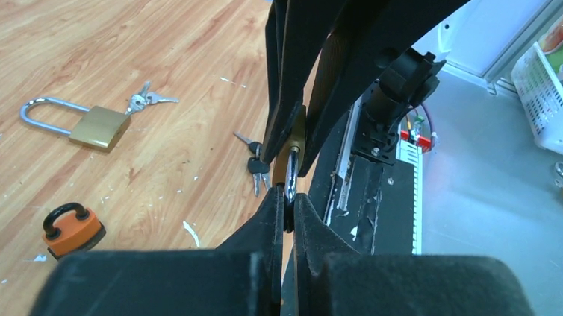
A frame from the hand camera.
The physical length of the padlock at <101, 127> comes to roughly 12.2 centimetres.
